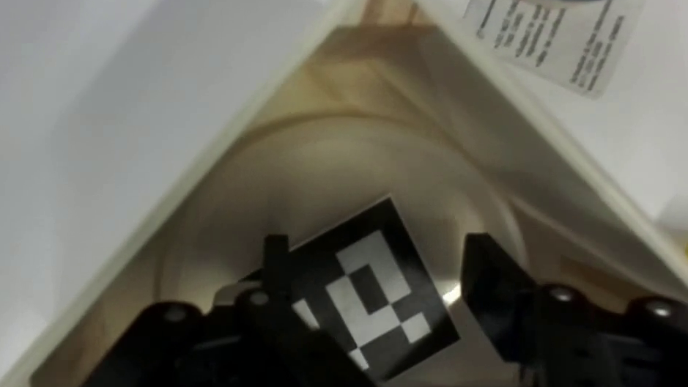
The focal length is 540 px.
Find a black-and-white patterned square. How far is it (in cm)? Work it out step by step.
Location: (365, 295)
Opposite edges: (329, 230), (405, 369)
Apparent size = √((405 - 329)² + (369 - 230)²) = 158 px
Real size ≈ 5.3 cm
Distance = focal length × real size / apparent size = 540 × 5.3 / 158 = 18.1 cm
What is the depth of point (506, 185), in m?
0.172
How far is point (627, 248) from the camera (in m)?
0.170
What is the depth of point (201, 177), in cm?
16.2
